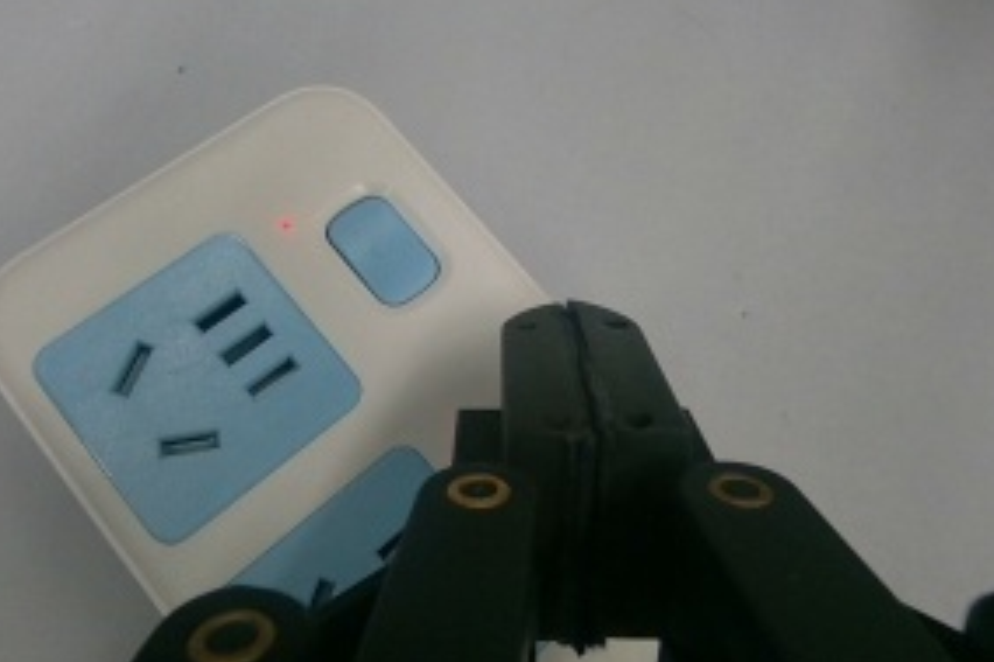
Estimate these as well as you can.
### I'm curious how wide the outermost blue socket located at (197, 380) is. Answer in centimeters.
About 3.4 cm

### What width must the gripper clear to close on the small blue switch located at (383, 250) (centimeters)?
About 1.1 cm

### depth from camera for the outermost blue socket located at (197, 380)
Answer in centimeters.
About 10.8 cm

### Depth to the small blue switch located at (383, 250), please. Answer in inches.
About 4.7 in

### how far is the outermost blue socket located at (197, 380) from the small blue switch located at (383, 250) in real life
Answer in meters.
About 0.033 m

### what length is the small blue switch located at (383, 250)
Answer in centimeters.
About 1.7 cm

